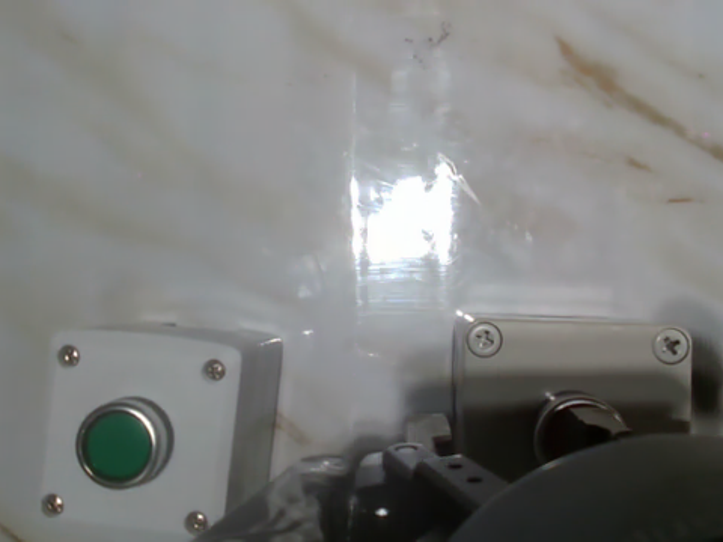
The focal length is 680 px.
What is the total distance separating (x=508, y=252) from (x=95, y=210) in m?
0.19

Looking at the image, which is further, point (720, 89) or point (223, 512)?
point (720, 89)

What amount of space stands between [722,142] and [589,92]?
63 millimetres

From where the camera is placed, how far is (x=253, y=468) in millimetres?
279

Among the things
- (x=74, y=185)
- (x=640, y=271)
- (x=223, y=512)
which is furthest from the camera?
(x=74, y=185)

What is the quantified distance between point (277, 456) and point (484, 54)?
0.21 meters

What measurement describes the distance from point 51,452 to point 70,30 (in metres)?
0.20

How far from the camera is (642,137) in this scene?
303 millimetres

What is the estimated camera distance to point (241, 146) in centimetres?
32.0

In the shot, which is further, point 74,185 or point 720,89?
point 74,185

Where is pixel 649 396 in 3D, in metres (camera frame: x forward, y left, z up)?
(0.218, -0.094, -0.041)

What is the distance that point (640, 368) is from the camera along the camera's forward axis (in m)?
0.22

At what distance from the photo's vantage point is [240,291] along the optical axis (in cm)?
31.7

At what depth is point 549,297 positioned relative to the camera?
0.30 metres

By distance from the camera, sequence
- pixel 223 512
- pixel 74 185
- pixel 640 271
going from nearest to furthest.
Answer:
pixel 223 512
pixel 640 271
pixel 74 185

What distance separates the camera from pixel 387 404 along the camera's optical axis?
1.013 feet

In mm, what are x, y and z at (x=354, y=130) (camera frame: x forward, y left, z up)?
(316, 3, 65)

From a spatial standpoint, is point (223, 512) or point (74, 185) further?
point (74, 185)

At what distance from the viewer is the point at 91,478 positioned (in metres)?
0.23

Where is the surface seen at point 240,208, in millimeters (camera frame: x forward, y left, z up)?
(319, 56, 29)

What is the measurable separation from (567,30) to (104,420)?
252mm

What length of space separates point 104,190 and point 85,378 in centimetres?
11.2

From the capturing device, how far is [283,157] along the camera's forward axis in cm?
31.8
